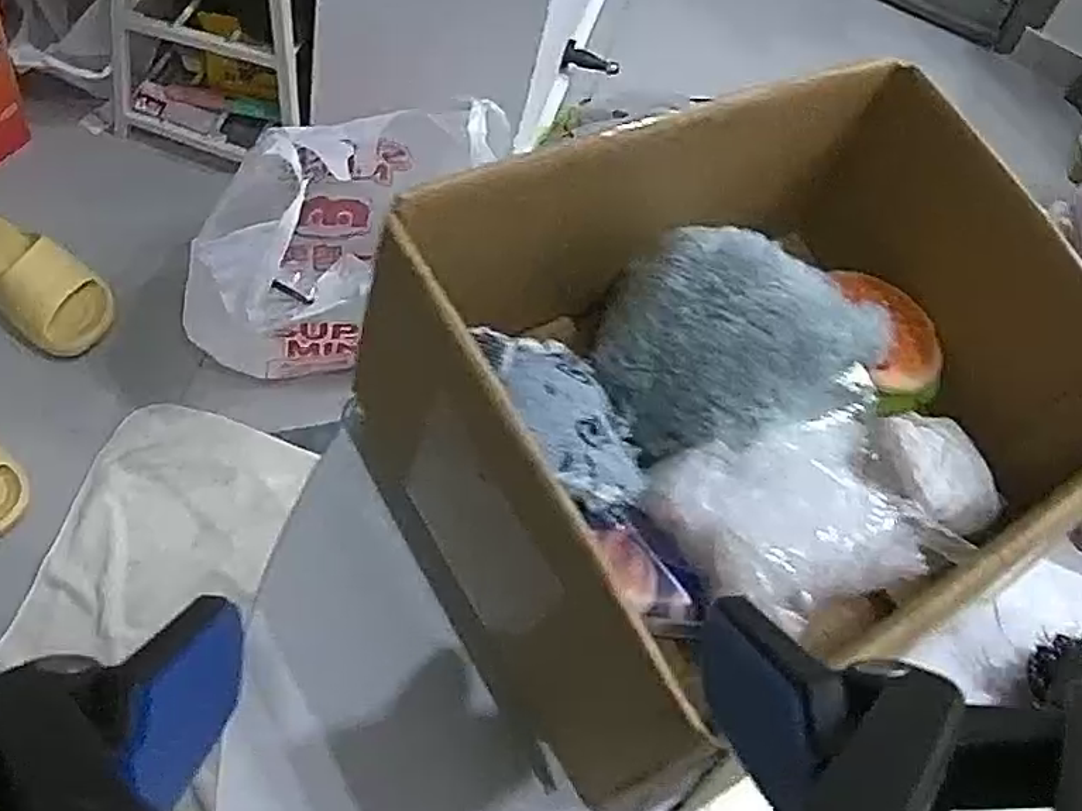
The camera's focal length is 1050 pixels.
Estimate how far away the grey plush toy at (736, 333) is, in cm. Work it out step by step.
Actual size ≈ 5.9 cm
Edges: (694, 228), (772, 422)
Size in the image = √((772 - 694)² + (422 - 228)²) = 209 px
Distance from the camera = focal length × actual size / size in the image = 1050 × 5.9 / 209 = 29.6 cm
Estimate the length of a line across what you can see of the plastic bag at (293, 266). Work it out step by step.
Actual size ≈ 31.6 cm
Edges: (223, 363), (408, 112)
Size in the image = √((408 - 223)² + (363 - 112)²) = 312 px
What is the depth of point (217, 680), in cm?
12.5
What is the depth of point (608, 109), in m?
1.24
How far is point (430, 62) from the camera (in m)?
1.09
